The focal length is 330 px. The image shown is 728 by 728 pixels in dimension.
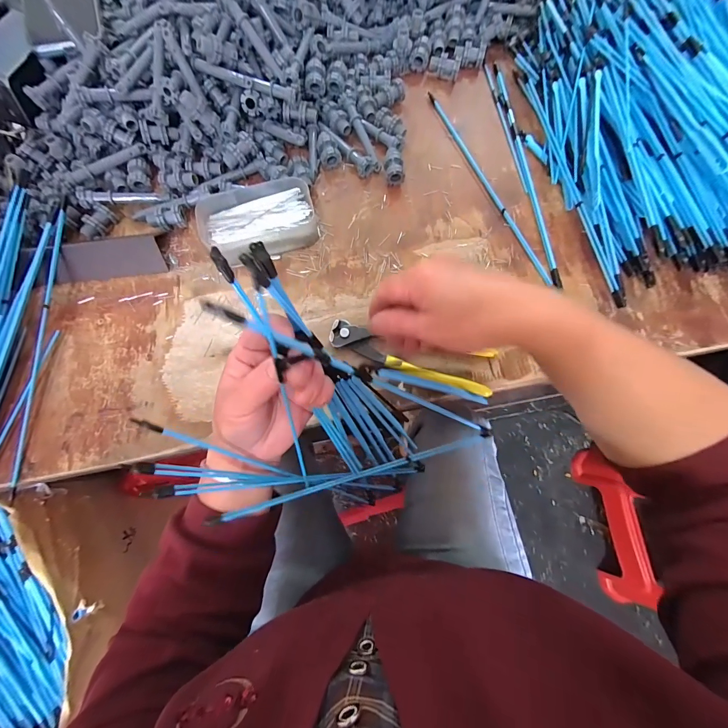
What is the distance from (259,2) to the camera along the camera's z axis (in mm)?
364

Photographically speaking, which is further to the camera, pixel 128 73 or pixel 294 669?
pixel 128 73

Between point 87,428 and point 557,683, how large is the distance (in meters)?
0.408

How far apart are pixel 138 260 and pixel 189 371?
8.41 inches

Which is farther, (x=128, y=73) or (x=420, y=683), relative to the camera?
(x=128, y=73)

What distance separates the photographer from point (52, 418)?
331 mm

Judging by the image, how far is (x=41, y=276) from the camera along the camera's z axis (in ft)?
1.124

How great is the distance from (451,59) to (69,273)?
0.527 metres

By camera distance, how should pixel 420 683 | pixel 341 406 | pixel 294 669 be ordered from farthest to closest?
pixel 341 406 → pixel 294 669 → pixel 420 683

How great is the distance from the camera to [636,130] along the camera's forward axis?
0.340 meters

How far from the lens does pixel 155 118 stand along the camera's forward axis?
1.209 feet

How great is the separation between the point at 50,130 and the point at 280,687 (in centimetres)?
57.9

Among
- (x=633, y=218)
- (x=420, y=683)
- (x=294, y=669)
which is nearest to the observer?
(x=420, y=683)

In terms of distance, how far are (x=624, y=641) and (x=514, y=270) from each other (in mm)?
318

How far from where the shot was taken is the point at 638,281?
1.170 ft

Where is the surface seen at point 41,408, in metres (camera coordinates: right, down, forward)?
(-0.323, 0.045, 0.334)

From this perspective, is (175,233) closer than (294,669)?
No

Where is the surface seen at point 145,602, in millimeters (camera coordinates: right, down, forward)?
(-171, 187, 261)

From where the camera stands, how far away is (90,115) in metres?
0.360

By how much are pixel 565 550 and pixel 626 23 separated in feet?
3.849

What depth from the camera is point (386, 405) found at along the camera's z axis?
325mm

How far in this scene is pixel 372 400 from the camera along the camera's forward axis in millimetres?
318

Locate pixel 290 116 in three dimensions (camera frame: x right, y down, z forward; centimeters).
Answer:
(-8.5, -28.5, 38.4)
